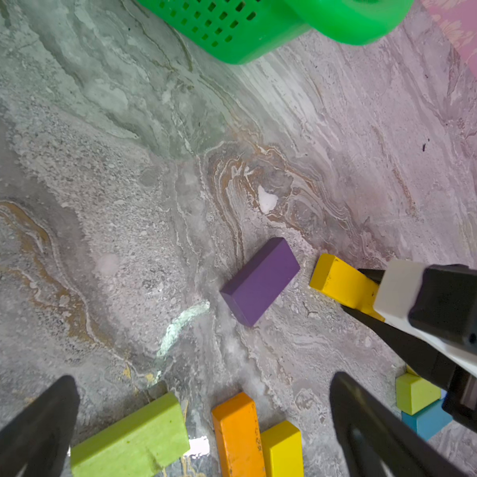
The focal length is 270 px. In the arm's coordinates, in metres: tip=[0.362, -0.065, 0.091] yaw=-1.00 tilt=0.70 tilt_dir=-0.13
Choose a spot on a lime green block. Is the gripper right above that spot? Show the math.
Lime green block: pixel (131, 437)
Spot straight below the gripper: (143, 328)
Offset right in the picture ≈ -0.011 m
Offset up in the picture ≈ -0.050 m
Picture right, in the arm's axes = (cos(yaw), sin(yaw)) = (cos(-1.00), sin(-1.00)) = (0.540, -0.841)
Picture up, in the arm's axes = (-sin(yaw), cos(yaw)) = (0.841, 0.540)
Move = offset right × picture right + offset up × picture up = -0.011 × (0.540, -0.841) + (-0.050) × (0.841, 0.540) = (-0.048, -0.018) m
Goal = tip + move = (0.362, -0.065) + (-0.048, -0.018) = (0.314, -0.083) m
Length of the move = √((-0.048)² + (-0.018)²) = 0.051 m
Lined up (within 0.02 m)? 0.051 ≥ 0.02, so no
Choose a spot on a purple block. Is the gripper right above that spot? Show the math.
Purple block: pixel (259, 281)
Spot straight below the gripper: (143, 328)
Offset right in the picture ≈ 0.077 m
Offset up in the picture ≈ 0.023 m
Picture right, in the arm's axes = (cos(yaw), sin(yaw)) = (cos(-1.00), sin(-1.00)) = (0.540, -0.841)
Picture up, in the arm's axes = (-sin(yaw), cos(yaw)) = (0.841, 0.540)
Move = offset right × picture right + offset up × picture up = 0.077 × (0.540, -0.841) + 0.023 × (0.841, 0.540) = (0.061, -0.052) m
Goal = tip + move = (0.362, -0.065) + (0.061, -0.052) = (0.423, -0.117) m
Length of the move = √(0.061² + (-0.052)²) = 0.080 m
Lined up (within 0.02 m)? 0.080 ≥ 0.02, so no
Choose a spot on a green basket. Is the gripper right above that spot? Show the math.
Green basket: pixel (222, 29)
Spot straight below the gripper: (143, 328)
Offset right in the picture ≈ 0.035 m
Offset up in the picture ≈ 0.163 m
Picture right, in the arm's axes = (cos(yaw), sin(yaw)) = (cos(-1.00), sin(-1.00)) = (0.540, -0.841)
Picture up, in the arm's axes = (-sin(yaw), cos(yaw)) = (0.841, 0.540)
Move = offset right × picture right + offset up × picture up = 0.035 × (0.540, -0.841) + 0.163 × (0.841, 0.540) = (0.156, 0.059) m
Goal = tip + move = (0.362, -0.065) + (0.156, 0.059) = (0.518, -0.006) m
Length of the move = √(0.156² + 0.059²) = 0.167 m
Lined up (within 0.02 m)? 0.167 ≥ 0.02, so no
